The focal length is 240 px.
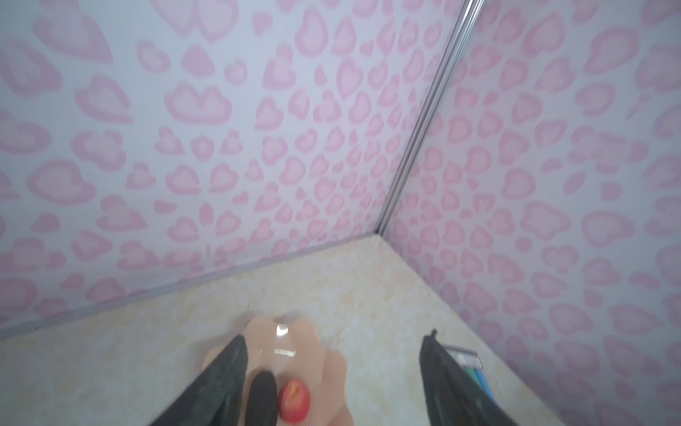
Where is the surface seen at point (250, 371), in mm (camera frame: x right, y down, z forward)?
(-148, 266, 427)

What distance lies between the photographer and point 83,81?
0.320 meters

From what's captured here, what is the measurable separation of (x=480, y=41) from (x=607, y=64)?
250 millimetres

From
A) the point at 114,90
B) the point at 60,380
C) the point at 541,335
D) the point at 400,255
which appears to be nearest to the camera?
the point at 114,90

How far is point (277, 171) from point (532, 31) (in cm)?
61.9

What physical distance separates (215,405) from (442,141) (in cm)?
77.0

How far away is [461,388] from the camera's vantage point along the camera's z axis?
6.7 cm

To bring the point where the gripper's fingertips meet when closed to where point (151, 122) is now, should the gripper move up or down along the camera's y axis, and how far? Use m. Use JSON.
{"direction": "up", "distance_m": 0.186}

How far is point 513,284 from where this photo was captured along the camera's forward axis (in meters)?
0.611

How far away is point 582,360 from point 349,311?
0.518 metres

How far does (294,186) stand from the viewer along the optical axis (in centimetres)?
60.8

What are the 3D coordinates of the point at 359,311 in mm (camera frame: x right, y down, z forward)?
(67, 236, 604)

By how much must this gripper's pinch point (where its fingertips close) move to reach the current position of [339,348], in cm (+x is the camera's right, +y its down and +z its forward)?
(1.4, 22.4, 42.3)

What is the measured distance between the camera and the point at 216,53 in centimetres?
38.1

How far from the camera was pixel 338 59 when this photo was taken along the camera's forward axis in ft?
1.614

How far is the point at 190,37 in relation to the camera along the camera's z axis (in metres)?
0.356

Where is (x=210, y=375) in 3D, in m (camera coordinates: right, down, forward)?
(-0.037, 0.046, 0.072)

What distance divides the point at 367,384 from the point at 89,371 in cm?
47.8

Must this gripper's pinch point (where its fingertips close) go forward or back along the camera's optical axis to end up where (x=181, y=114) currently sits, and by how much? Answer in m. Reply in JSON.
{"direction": "forward", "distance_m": 0.304}

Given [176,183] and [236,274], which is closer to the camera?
[176,183]

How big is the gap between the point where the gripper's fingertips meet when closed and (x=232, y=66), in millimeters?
450

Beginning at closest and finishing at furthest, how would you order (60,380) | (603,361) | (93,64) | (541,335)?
1. (93,64)
2. (60,380)
3. (603,361)
4. (541,335)

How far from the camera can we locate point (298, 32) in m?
0.428

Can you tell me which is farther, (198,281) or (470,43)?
(470,43)

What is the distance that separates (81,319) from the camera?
441mm

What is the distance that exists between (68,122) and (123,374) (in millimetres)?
374

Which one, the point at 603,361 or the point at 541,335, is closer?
the point at 603,361
